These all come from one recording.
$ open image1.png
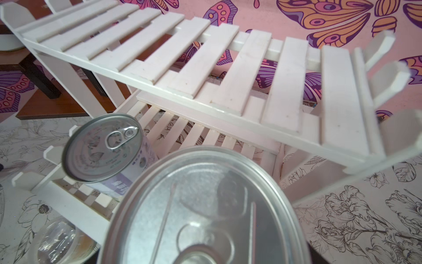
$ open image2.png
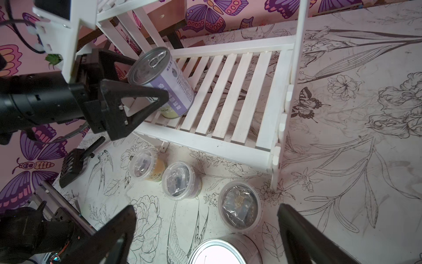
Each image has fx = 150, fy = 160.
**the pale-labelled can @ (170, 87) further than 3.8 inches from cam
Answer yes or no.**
Yes.

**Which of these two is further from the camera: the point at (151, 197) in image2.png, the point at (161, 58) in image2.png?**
point at (151, 197) in image2.png

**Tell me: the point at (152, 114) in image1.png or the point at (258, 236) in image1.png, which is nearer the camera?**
point at (258, 236) in image1.png

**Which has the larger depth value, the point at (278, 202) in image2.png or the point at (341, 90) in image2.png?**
point at (341, 90) in image2.png

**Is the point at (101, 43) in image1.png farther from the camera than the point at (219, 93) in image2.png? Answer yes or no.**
No.

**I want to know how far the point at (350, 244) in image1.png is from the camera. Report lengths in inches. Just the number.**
10.9

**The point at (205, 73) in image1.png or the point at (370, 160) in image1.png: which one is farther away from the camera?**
point at (205, 73) in image1.png

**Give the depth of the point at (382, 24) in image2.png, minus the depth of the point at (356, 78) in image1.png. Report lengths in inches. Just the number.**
9.4

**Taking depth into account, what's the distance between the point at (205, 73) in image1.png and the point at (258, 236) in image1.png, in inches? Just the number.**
3.6

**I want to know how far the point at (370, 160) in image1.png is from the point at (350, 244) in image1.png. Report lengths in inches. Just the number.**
13.3

